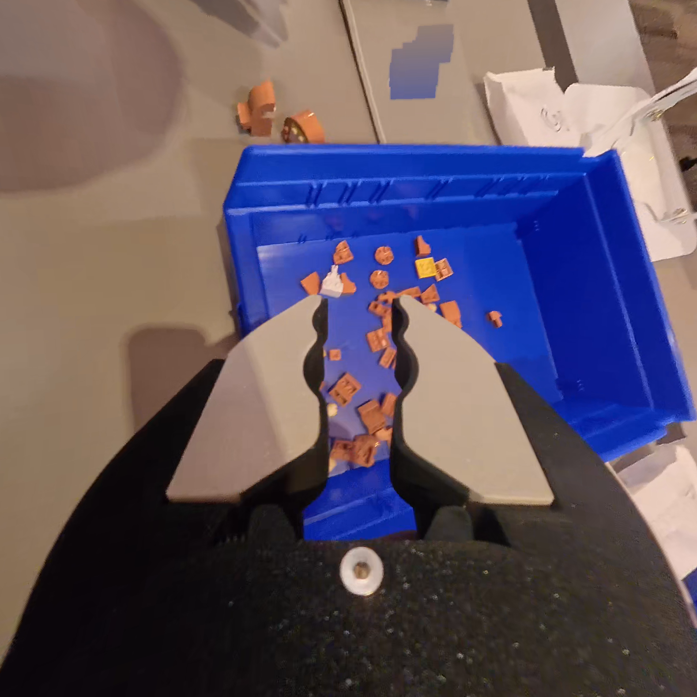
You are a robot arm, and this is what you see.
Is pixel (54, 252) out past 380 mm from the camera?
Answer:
no
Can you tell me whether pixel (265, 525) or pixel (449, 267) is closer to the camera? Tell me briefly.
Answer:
Closer: pixel (265, 525)
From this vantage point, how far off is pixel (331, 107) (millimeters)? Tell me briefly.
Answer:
305 mm from the camera.
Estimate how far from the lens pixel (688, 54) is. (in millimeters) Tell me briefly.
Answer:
Roughly 1893 mm from the viewpoint.
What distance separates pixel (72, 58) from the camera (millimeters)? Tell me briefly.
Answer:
250 mm.
